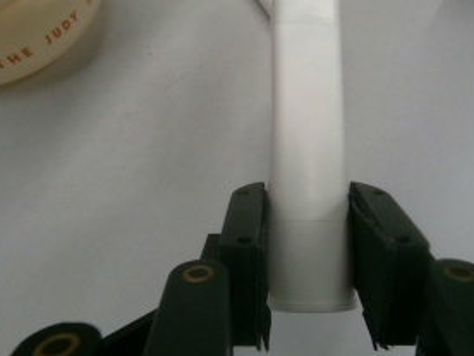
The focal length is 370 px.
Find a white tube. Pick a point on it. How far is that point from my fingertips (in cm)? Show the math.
Where the fingertips would meet: pixel (301, 217), depth ~ 11.4 cm
White tube: pixel (308, 265), depth ~ 7.9 cm
Ahead = object depth - fingertip depth = 7.9 - 11.4 = -3.5 cm
Right of the fingertips ~ -0.1 cm
Down from the fingertips ~ 0.8 cm
Straight-line distance = sqrt(ahead**2 + right**2 + down**2) = sqrt((-3.5)**2 + (-0.1)**2 + 0.8**2) = 3.6 cm
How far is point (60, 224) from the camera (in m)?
0.13
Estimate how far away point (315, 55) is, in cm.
8.7
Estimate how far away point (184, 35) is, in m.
0.16
